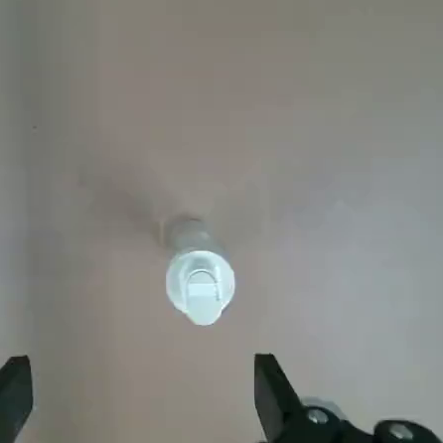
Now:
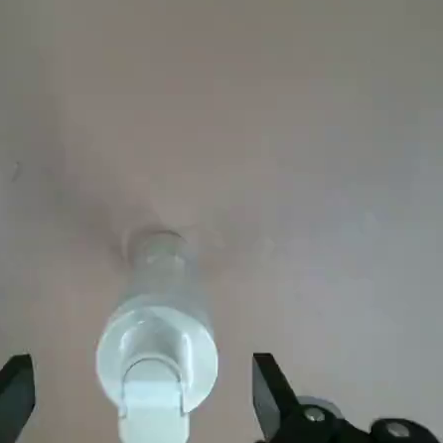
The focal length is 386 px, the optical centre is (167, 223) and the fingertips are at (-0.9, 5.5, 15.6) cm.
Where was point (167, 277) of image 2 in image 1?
[199, 244]
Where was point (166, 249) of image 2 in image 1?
[195, 229]
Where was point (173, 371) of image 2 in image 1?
[212, 278]
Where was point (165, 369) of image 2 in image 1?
[207, 277]
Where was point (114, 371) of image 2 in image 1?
[179, 290]
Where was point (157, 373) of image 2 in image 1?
[203, 279]
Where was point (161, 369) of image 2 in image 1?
[204, 277]
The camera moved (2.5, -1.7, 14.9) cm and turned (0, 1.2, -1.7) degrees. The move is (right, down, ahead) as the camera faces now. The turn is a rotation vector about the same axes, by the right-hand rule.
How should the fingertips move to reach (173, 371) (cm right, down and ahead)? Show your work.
Same point in image 1: (212, 278)
Lens distortion: small
Without the rotation = (212, 278) rotated by (0, -1.2, 1.7) degrees = (202, 279)
Disparity in y = 279 − 371 = -92 px
Pixels from centre = 279 − 223 = 56 px
Depth = (focal length × move down − pixels from centre × move ahead) / disparity = (386 × (-1.7) − 56 × 14.9) / (-92) = (-656.2 − 834.4) / (-92) = -1490.6 / (-92) = 16.2 cm
Right of the camera = (x − centre x) × depth / focal length = (173 − 167) × 16.2 / 386 = 0.3 cm
Down from the camera = (y − centre y) × depth / focal length = (371 − 223) × 16.2 / 386 = 6.2 cm
From the fingertips = (right, down, depth) − fingertips = (0.3, 6.2, 16.2) − (-0.9, 5.5, 15.6) = (1.2, 0.7, 0.6) cm
Would the fingertips close on that exact spot? maybe
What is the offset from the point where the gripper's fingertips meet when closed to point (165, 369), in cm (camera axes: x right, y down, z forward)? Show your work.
Same point in image 1: (207, 277)
Lens distortion: small
Without the rotation = (207, 277) rotated by (0, -1.2, 1.7) degrees = (197, 278)
Disparity in y = 278 − 369 = -91 px
Pixels from centre = 278 − 223 = 55 px
Depth = (focal length × move down − pixels from centre × move ahead) / disparity = (386 × (-1.7) − 55 × 14.9) / (-91) = (-656.2 − 819.5) / (-91) = -1475.7 / (-91) = 16.2 cm
Right of the camera = (x − centre x) × depth / focal length = (165 − 167) × 16.2 / 386 = -0.1 cm
Down from the camera = (y − centre y) × depth / focal length = (369 − 223) × 16.2 / 386 = 6.1 cm
From the fingertips = (right, down, depth) − fingertips = (-0.1, 6.1, 16.2) − (-0.9, 5.5, 15.6) = (0.8, 0.6, 0.6) cm
Would the fingertips close on that exact spot? maybe
